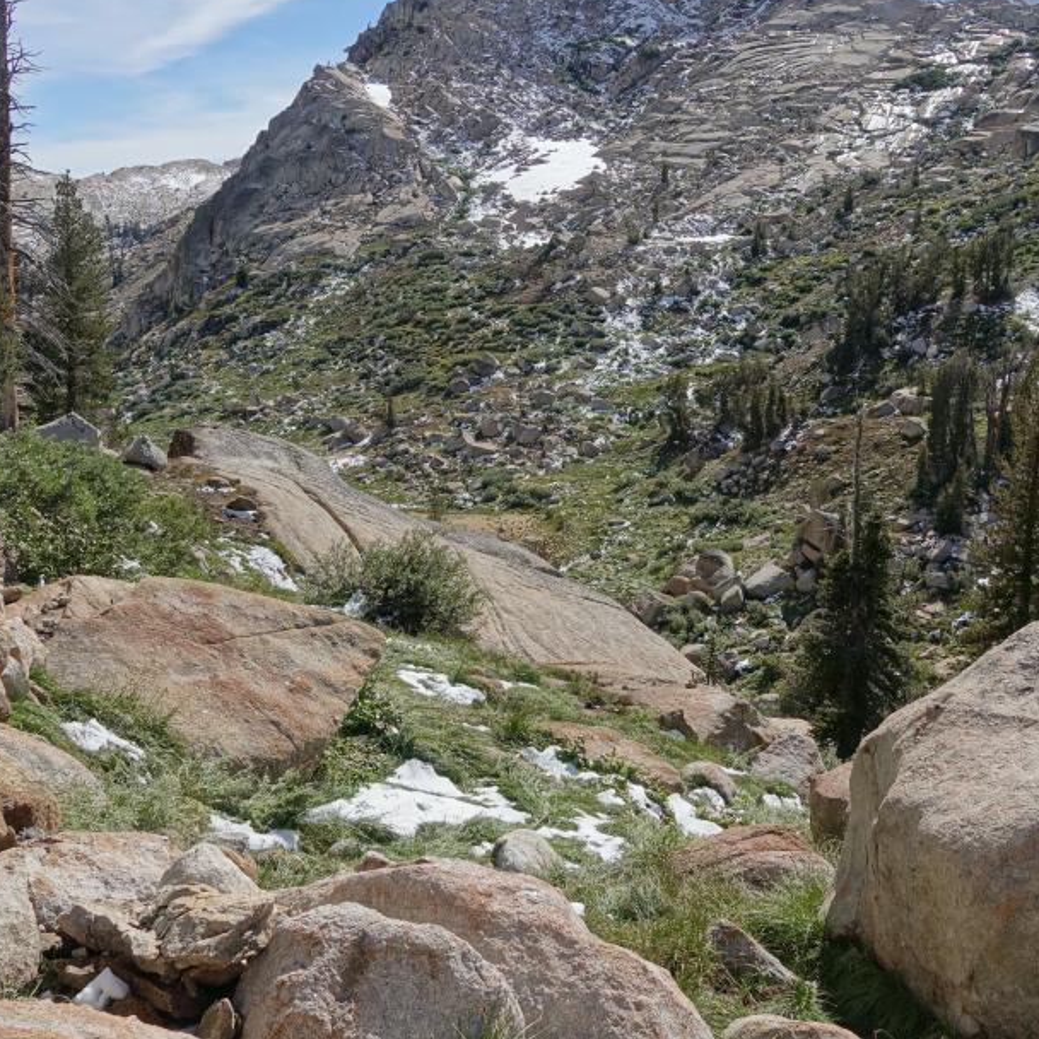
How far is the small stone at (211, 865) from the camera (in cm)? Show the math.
Edge pixels: (161, 880), (260, 891)
Actual size ≈ 37.3 cm
Apparent size = sqrt((260 - 161)^2 + (891 - 880)^2) = 100 px
Focal length ≈ 1030 px
Depth = focal length * actual size / apparent size = 1030 * 37.3 / 100 = 384.2 cm
